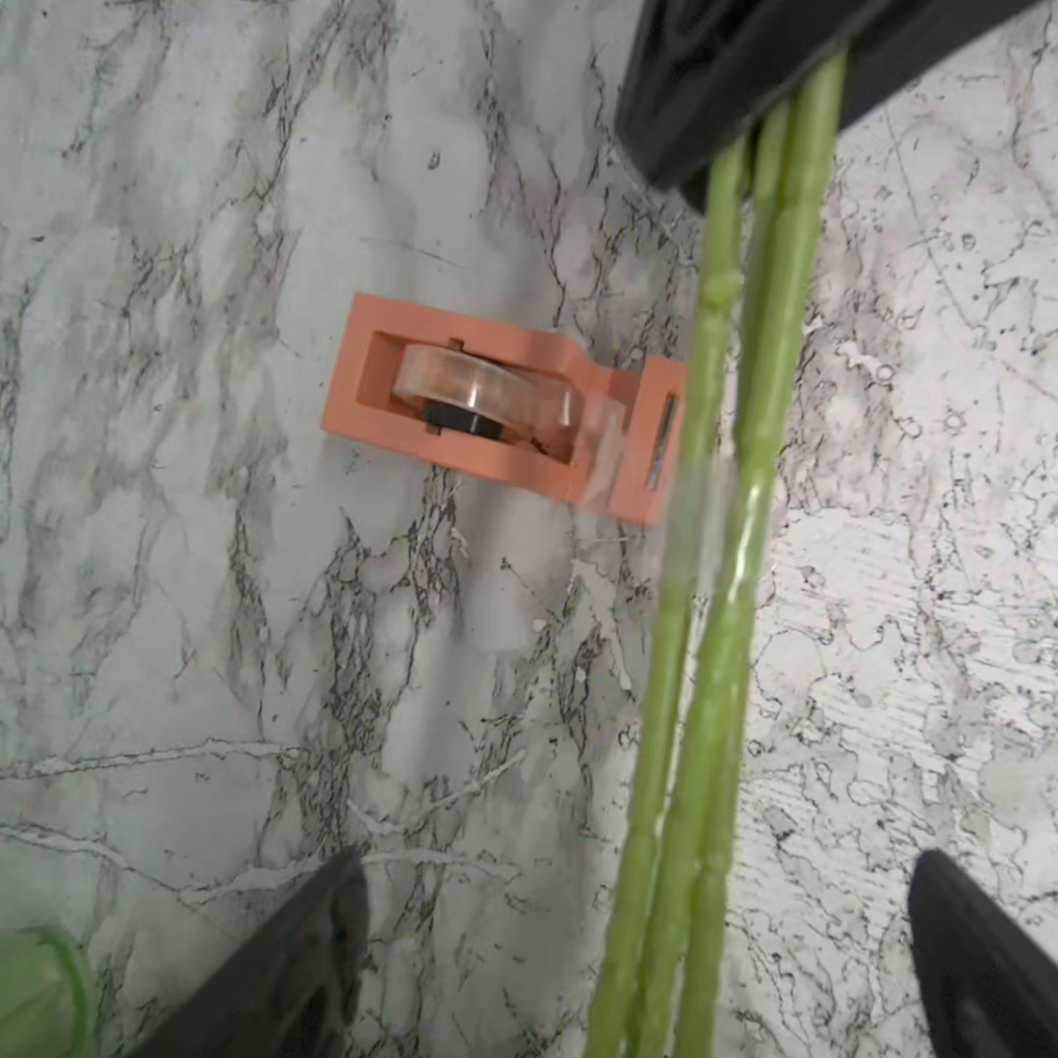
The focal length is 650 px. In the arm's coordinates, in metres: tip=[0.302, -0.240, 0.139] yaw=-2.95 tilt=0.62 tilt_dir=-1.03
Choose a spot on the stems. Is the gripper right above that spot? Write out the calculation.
Stems: at (699, 735)
Spot straight below the gripper: (623, 885)
Gap right in the picture ≈ 0.014 m
Gap up in the picture ≈ 0.024 m
Picture right, in the arm's axes = (cos(yaw), sin(yaw)) = (cos(-2.95), sin(-2.95)) = (-0.982, -0.190)
Picture up, in the arm's axes = (-sin(yaw), cos(yaw)) = (0.190, -0.982)
Move = gap right · picture right + gap up · picture up = 0.014 · (-0.982, -0.190) + 0.024 · (0.190, -0.982) = (-0.009, -0.026) m
New position = tip + move = (0.302, -0.240) + (-0.009, -0.026) = (0.293, -0.266) m
Length of the move = √((-0.009)² + (-0.026)²) = 0.028 m
Lined up (within 0.02 m)? 0.028 ≥ 0.02, so no
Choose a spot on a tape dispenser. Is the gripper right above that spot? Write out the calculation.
Tape dispenser: at (478, 399)
Spot straight below the gripper: (623, 885)
Gap right in the picture ≈ -0.058 m
Gap up in the picture ≈ 0.092 m
Picture right, in the arm's axes = (cos(yaw), sin(yaw)) = (cos(-2.95), sin(-2.95)) = (-0.982, -0.190)
Picture up, in the arm's axes = (-sin(yaw), cos(yaw)) = (0.190, -0.982)
Move = gap right · picture right + gap up · picture up = -0.058 · (-0.982, -0.190) + 0.092 · (0.190, -0.982) = (0.074, -0.079) m
New position = tip + move = (0.302, -0.240) + (0.074, -0.079) = (0.376, -0.319) m
Length of the move = √(0.074² + (-0.079)²) = 0.108 m
Lined up (within 0.02 m)? 0.108 ≥ 0.02, so no
